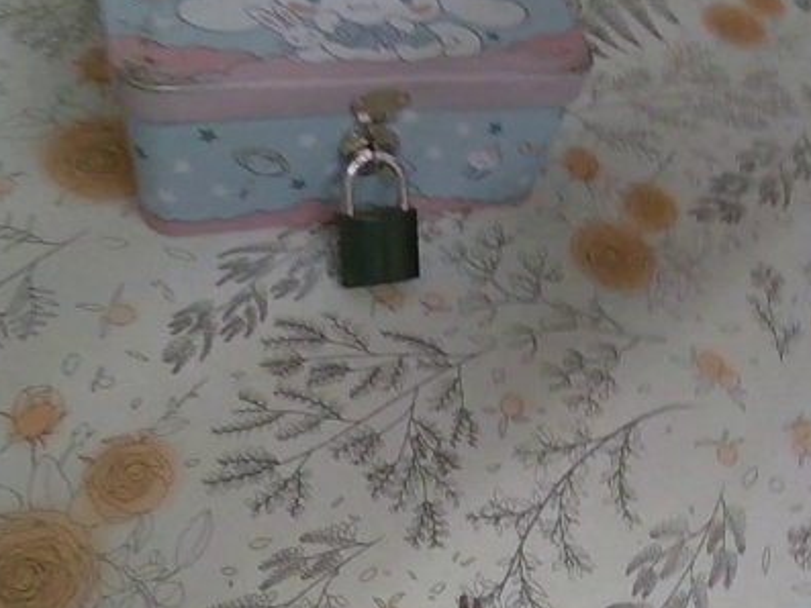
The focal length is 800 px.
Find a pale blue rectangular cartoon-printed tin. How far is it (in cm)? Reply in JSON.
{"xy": [254, 21], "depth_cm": 27.3}
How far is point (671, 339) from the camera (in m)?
0.342
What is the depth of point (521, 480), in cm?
29.3
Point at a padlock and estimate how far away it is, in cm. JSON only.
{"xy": [376, 235], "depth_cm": 30.3}
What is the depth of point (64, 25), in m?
0.355
